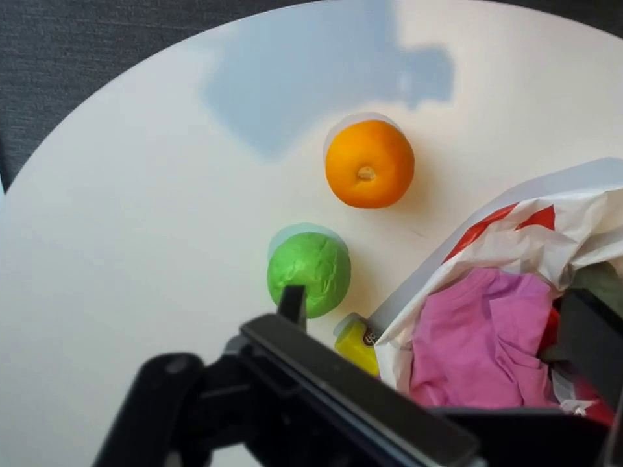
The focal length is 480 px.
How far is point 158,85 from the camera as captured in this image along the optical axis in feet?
1.44

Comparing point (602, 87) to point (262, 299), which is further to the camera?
point (262, 299)

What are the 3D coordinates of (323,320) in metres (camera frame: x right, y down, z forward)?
(0.013, 0.095, 0.515)

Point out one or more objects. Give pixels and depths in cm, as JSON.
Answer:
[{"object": "green ball", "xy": [311, 270], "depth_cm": 41.4}, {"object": "white plastic bag", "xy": [609, 227], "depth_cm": 38.6}, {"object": "yellow bottle", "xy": [354, 343], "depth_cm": 47.9}, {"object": "pink shirt", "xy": [480, 331], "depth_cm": 43.3}]

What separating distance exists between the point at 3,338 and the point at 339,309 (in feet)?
1.30

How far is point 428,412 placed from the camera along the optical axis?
8.3 cm

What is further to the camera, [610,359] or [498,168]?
[498,168]

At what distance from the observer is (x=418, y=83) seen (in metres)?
0.40

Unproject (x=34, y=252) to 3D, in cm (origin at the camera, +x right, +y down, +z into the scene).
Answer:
(-29.2, 2.0, 52.9)

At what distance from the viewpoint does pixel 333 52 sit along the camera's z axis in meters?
0.41

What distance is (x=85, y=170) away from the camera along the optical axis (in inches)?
18.92

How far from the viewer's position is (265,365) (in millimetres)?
107

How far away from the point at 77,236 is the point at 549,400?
50.4cm

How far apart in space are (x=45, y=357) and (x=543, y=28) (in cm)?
63.0

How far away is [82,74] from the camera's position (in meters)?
1.34

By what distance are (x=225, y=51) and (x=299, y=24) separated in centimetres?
6.8

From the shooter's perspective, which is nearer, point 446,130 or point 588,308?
point 588,308

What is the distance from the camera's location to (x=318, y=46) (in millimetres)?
404
